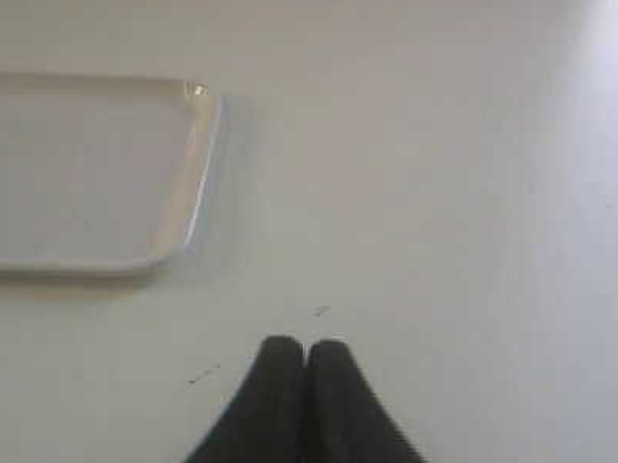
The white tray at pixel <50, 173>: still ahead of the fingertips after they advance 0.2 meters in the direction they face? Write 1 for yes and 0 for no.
1
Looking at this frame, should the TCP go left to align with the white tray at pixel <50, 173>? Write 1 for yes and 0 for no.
1
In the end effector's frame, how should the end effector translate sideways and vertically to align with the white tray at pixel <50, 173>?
left: 0.145 meters, down: 0.077 meters
